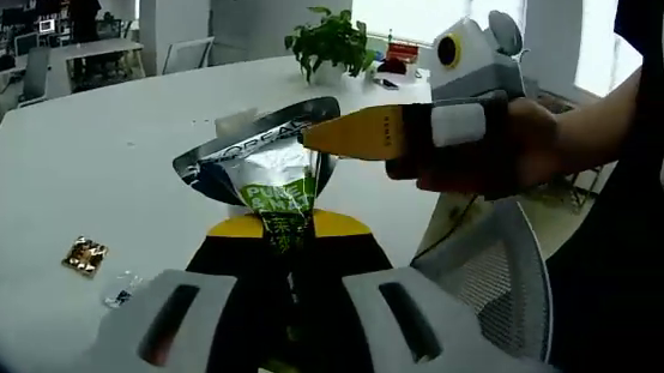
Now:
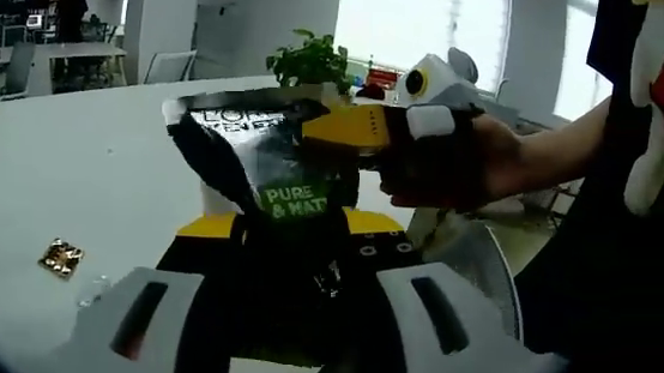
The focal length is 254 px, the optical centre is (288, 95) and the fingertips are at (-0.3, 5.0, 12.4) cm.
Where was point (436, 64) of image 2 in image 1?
[470, 31]
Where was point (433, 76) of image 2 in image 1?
[466, 46]
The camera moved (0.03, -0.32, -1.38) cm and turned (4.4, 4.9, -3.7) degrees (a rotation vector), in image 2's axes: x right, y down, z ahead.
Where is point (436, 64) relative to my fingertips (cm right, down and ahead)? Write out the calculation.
Match in image 1: (470, 31)
Lens distortion: too large to triangulate
Estimated depth ≈ 19.8 cm
Right of the camera ≈ 13.3 cm
Down from the camera ≈ -2.8 cm
From the fingertips = (right, down, depth) - fingertips = (13.3, -2.8, 19.8) - (-0.3, 5.0, 12.4) = (13.6, -7.8, 7.4) cm
Between the fingers? no
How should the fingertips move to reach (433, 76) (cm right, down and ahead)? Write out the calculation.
Match in image 1: (466, 46)
Lens distortion: too large to triangulate
Estimated depth ≈ 19.9 cm
Right of the camera ≈ 12.9 cm
Down from the camera ≈ -1.7 cm
From the fingertips = (right, down, depth) - fingertips = (12.9, -1.7, 19.9) - (-0.3, 5.0, 12.4) = (13.2, -6.7, 7.5) cm
Between the fingers? no
